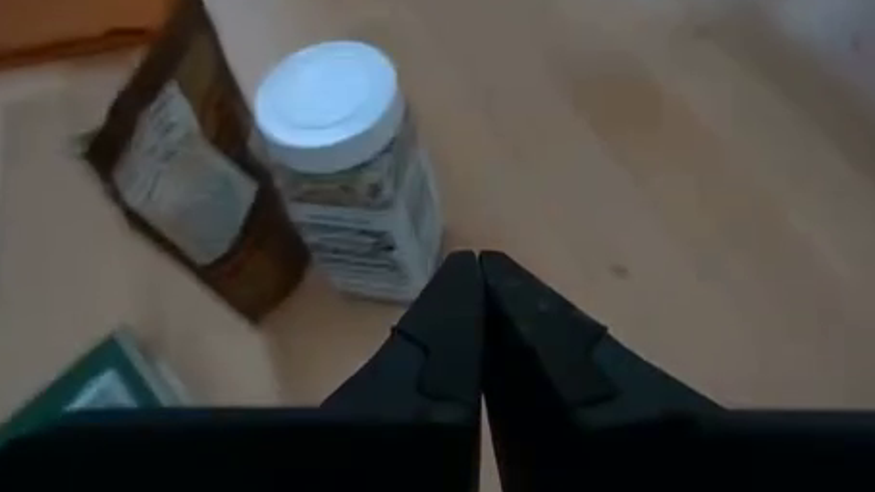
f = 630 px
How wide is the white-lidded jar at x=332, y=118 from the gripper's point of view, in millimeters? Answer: 49
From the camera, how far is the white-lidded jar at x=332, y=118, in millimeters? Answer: 188
